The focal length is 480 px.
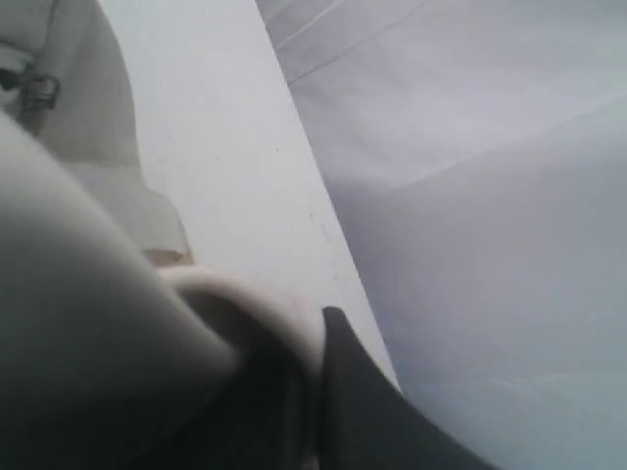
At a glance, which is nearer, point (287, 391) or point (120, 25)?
point (287, 391)

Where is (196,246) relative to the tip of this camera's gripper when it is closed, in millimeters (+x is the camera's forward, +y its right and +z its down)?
(256, -90, -7)

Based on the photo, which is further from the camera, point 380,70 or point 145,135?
point 380,70

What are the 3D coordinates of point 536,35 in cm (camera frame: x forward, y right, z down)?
(43.9, 20.2, -16.1)

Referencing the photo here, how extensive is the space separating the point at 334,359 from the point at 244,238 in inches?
13.06

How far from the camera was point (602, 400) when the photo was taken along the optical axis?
477mm

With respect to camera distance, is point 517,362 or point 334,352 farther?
point 517,362

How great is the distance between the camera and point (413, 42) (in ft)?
1.67

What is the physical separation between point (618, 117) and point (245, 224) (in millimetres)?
332

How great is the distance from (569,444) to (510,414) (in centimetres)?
6.1

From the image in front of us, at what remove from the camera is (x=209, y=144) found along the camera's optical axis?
0.41 metres

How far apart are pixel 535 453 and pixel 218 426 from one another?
22.87 inches

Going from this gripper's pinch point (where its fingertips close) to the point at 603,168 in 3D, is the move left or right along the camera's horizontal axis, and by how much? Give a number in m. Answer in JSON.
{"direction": "right", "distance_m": 0.257}

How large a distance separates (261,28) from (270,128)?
115 millimetres

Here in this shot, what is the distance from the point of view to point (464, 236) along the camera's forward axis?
519 mm

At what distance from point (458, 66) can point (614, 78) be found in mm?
135

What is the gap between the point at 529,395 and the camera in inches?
20.57

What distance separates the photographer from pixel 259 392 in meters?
0.08

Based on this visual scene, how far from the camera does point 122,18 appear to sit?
1.255ft

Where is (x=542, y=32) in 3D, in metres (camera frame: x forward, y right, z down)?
(0.436, 0.205, -0.162)

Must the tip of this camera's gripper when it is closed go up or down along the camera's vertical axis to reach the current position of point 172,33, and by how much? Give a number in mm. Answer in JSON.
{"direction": "up", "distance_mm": 187}

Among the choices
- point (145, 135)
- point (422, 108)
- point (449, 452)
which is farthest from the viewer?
point (422, 108)

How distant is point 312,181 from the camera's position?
19.94 inches

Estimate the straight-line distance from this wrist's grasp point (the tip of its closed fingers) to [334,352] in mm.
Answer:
29

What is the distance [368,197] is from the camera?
0.58 metres

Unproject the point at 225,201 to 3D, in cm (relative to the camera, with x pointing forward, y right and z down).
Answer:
(41.1, -7.4, -1.1)

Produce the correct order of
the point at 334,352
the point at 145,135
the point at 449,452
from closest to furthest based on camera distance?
the point at 449,452 → the point at 334,352 → the point at 145,135
